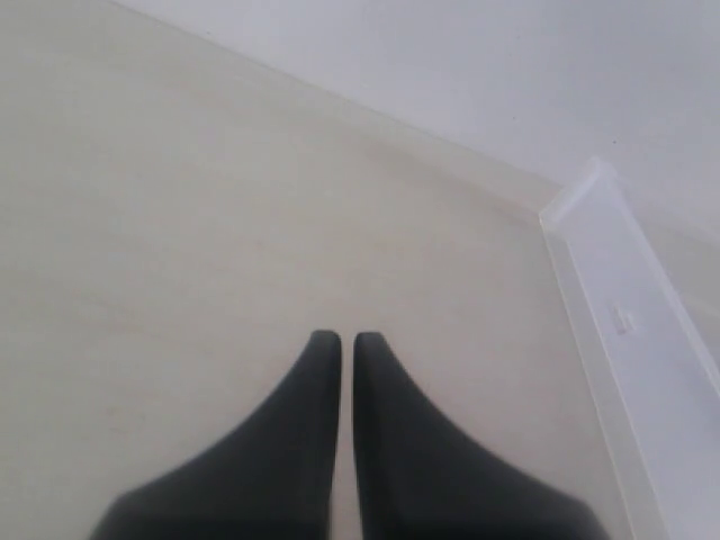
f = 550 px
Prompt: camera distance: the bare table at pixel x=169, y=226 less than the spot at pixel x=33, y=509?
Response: no

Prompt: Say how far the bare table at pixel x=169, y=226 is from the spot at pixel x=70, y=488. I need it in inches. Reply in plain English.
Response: Straight-line distance, the bare table at pixel x=169, y=226 to the spot at pixel x=70, y=488: 5.9 in.

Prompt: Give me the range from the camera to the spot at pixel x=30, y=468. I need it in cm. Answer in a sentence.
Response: The spot at pixel x=30, y=468 has a depth from the camera of 20.0 cm.

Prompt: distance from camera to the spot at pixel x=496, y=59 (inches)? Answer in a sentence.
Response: In this image, the depth of the spot at pixel x=496, y=59 is roughly 19.4 in.

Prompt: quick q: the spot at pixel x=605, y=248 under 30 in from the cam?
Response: yes

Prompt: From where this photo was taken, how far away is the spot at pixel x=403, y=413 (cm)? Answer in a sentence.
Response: The spot at pixel x=403, y=413 appears at a camera distance of 8.2 cm.

